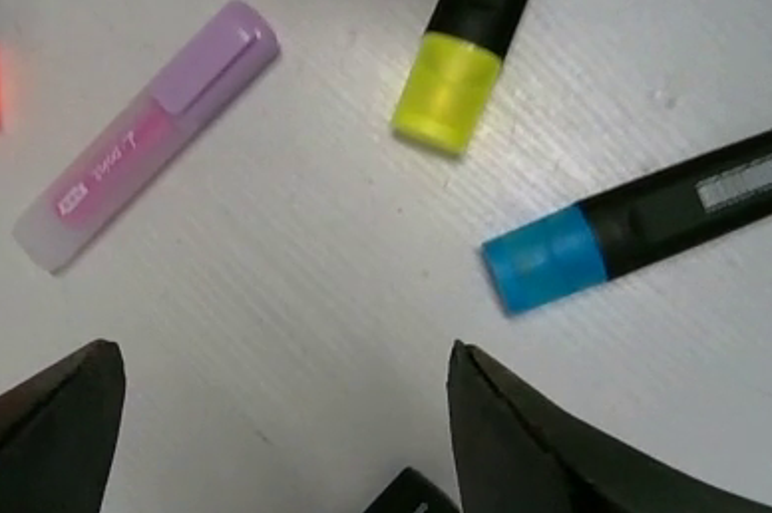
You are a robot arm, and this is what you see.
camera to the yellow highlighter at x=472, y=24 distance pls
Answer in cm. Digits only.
24.9
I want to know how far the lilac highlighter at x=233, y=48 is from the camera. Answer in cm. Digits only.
26.3
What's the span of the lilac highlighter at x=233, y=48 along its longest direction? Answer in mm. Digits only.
120
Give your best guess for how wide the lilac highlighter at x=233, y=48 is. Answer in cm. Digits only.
2.3
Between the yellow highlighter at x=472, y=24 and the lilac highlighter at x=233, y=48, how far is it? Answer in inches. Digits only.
3.1
